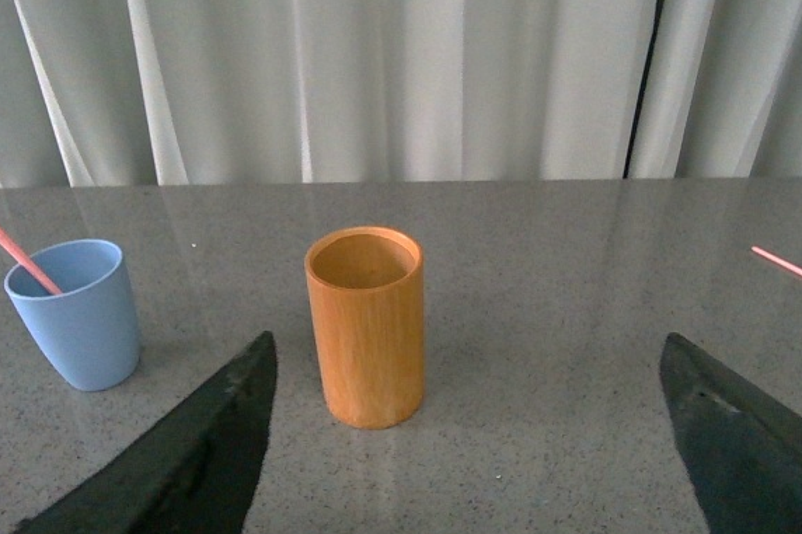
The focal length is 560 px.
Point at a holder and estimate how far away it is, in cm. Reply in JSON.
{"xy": [366, 335], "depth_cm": 35.9}
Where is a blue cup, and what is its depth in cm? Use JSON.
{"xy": [77, 316], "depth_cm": 39.1}
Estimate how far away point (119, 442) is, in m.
0.400
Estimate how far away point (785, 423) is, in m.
0.075
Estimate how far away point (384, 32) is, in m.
0.693
